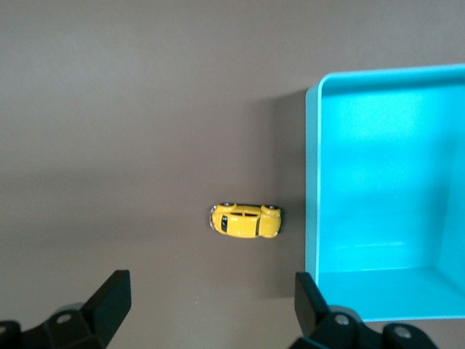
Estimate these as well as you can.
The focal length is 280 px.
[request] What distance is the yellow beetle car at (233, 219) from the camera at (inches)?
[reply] Looks like 16.2 in.
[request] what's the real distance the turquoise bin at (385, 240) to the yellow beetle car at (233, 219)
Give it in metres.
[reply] Somewhere around 0.253 m.
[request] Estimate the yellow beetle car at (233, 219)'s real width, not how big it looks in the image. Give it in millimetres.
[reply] Roughly 49 mm.
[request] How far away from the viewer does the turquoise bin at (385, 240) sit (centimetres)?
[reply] Roughly 45.3 cm.
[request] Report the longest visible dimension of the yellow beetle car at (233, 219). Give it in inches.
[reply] It's about 4.2 in long.
